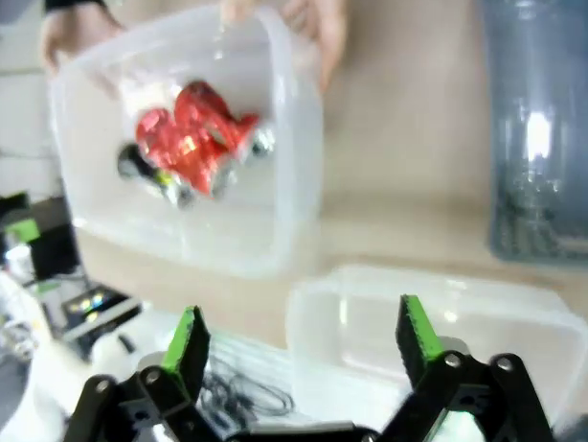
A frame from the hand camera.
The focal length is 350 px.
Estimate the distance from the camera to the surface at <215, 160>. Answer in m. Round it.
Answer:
0.31
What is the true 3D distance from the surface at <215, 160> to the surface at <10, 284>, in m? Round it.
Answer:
1.98
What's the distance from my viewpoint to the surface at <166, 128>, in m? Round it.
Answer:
0.31
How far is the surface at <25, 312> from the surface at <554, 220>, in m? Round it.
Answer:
2.14
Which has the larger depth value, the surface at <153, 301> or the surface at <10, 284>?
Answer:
surface at <10, 284>
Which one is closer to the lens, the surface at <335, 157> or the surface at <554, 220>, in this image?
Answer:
surface at <554, 220>
